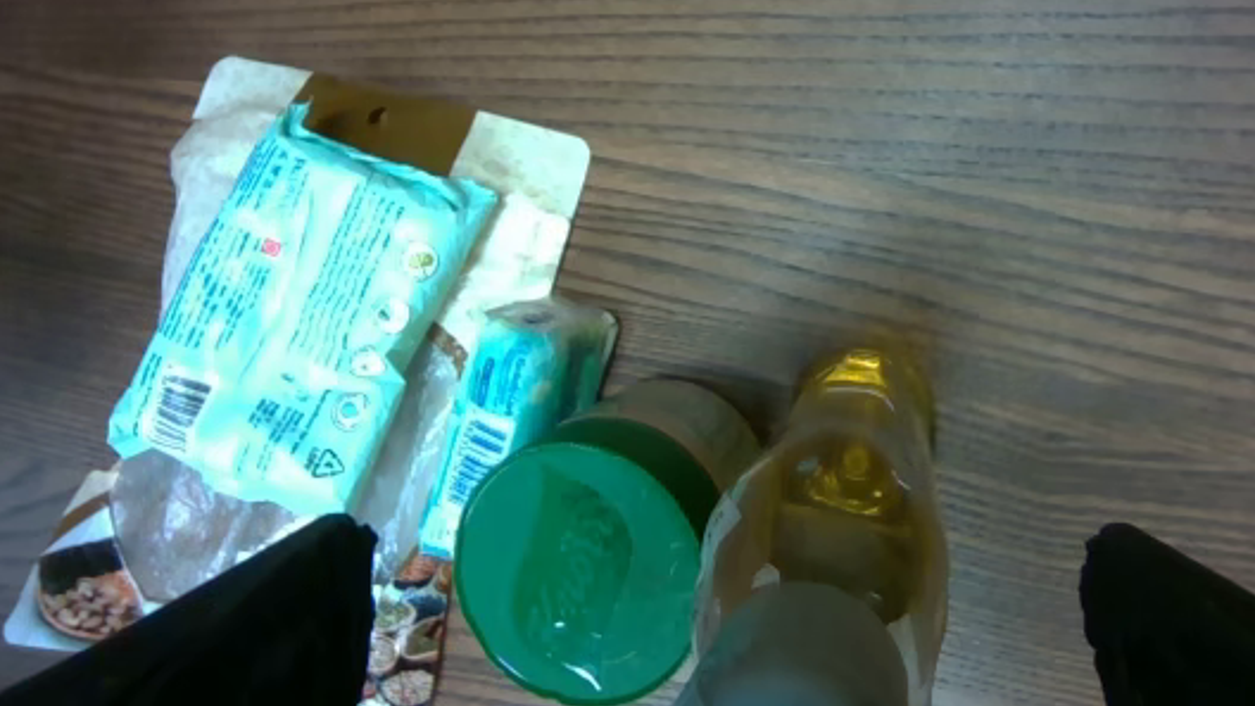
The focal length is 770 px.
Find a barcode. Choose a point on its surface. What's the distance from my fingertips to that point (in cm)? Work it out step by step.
Where the fingertips would meet: pixel (742, 560), depth ≈ 9.5 cm
Barcode: pixel (184, 391), depth ≈ 23.8 cm
Forward = object depth − fingertip depth = 23.8 − 9.5 = 14.3 cm
Right of the fingertips ≈ -17.5 cm
Down from the fingertips ≈ 0.1 cm
Total distance = √(forward² + right² + down²) = √(14.3² + (-17.5)² + 0.1²) = 22.6 cm
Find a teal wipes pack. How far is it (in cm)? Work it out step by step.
Location: (262, 395)
Edges: (219, 488), (376, 157)
Apparent size = √((376 − 219)² + (488 − 157)²) = 366 px
Actual size ≈ 12.0 cm
Depth = focal length × actual size ÷ apparent size = 770 × 12.0 ÷ 366 = 25.2 cm
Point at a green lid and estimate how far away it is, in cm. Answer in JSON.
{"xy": [574, 543], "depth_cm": 18.3}
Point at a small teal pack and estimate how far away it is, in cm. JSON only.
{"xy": [531, 383], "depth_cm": 21.8}
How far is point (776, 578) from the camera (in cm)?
11.1
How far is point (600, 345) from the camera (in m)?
0.25
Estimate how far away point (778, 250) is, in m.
0.25
